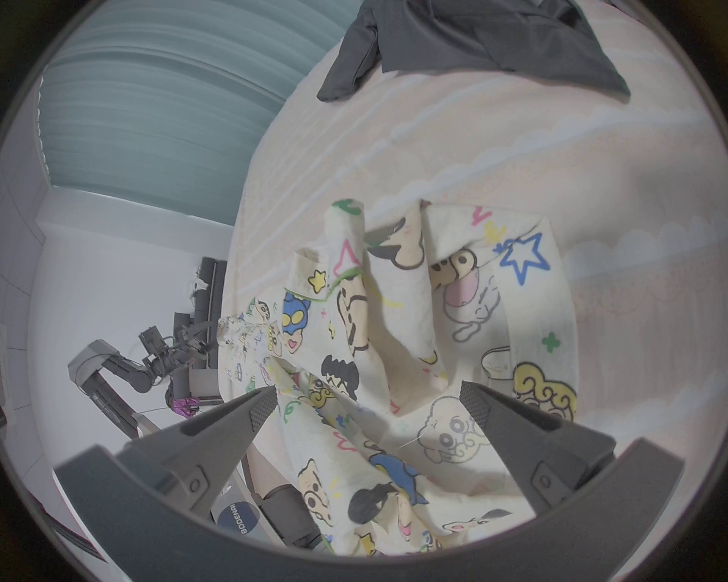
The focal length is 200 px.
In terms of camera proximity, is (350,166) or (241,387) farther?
(241,387)

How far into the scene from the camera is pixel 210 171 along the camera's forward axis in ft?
4.259

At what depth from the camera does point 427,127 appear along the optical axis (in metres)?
0.130

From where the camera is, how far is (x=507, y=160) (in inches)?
3.42

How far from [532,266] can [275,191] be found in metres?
0.477

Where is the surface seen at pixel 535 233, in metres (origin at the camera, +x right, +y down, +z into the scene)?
(0.075, -0.025, 0.067)

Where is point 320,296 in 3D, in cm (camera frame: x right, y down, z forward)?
(-4.0, 0.5, 18.0)

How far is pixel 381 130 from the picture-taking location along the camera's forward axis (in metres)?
0.168

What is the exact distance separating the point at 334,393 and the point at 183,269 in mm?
2515

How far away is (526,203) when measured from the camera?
0.259ft

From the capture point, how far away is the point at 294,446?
4.75 inches

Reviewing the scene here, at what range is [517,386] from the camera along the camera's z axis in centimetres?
7.1

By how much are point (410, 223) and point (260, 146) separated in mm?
1301

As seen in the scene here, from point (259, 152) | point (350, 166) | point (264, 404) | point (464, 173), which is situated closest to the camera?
point (264, 404)

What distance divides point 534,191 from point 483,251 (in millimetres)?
47

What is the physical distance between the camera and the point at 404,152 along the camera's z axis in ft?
0.471

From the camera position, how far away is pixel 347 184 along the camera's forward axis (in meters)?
0.192

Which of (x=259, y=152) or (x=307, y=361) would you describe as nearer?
(x=307, y=361)

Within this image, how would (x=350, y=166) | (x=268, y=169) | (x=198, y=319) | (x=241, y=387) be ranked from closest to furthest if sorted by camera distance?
(x=350, y=166)
(x=241, y=387)
(x=268, y=169)
(x=198, y=319)

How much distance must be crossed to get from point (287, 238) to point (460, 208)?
10.30 inches

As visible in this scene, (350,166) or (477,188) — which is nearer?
(477,188)

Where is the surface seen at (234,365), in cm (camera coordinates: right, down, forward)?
(-31.4, 18.0, 40.6)

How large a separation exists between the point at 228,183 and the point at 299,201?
192.2 centimetres
